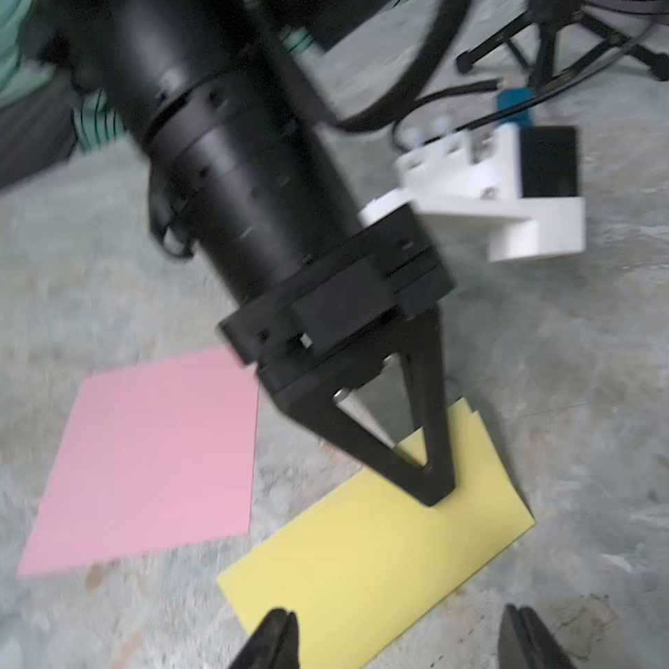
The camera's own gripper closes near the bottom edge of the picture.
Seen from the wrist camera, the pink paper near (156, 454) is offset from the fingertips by 132 mm to the left.
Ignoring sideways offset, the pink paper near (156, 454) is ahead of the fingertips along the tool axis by 148 mm.
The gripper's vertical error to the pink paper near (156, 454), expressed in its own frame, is 63 mm down.
